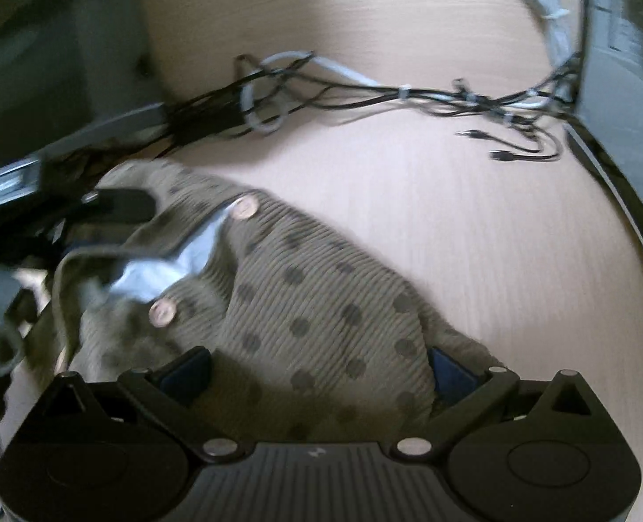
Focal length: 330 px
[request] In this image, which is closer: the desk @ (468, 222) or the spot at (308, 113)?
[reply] desk @ (468, 222)
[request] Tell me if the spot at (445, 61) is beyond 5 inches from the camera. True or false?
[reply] True
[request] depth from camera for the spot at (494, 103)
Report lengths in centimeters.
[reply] 30.5
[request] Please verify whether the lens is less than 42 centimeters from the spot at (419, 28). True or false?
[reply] True
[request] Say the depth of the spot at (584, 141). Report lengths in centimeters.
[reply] 23.7
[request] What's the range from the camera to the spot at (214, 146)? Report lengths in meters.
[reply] 0.358
